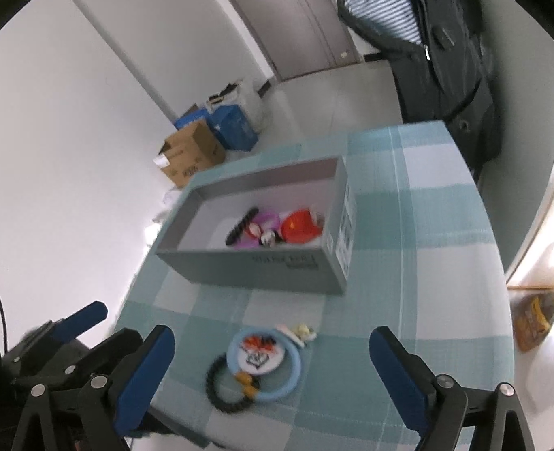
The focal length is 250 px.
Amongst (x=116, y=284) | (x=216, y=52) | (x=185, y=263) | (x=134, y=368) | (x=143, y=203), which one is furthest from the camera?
(x=216, y=52)

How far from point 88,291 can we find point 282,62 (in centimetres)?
237.9

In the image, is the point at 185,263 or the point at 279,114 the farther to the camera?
the point at 279,114

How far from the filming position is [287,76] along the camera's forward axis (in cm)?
216.1

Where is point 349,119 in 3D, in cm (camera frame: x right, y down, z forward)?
(37.9, -57.3, 120.7)

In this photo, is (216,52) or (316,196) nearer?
(316,196)

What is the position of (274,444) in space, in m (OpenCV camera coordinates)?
(-0.001, 0.148, 0.122)

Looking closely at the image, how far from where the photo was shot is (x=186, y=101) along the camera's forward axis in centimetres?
133.0

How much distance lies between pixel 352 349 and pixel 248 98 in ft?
4.992

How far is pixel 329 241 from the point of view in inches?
6.11

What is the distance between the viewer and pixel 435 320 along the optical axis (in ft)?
0.448

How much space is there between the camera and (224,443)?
13.3 cm

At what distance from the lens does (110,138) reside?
90.6 cm

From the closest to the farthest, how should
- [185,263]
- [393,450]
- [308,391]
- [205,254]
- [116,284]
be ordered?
1. [393,450]
2. [308,391]
3. [205,254]
4. [185,263]
5. [116,284]

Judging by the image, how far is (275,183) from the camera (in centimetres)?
24.6

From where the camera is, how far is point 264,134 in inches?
58.10

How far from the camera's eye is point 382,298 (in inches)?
6.57

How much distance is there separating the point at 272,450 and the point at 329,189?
0.726ft

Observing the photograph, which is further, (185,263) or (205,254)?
(185,263)

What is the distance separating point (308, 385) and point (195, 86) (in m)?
1.704

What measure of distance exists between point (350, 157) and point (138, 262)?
1068 mm

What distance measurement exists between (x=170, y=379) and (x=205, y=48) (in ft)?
6.498

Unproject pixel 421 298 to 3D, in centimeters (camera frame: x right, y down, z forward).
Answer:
(10.4, 4.9, 15.2)
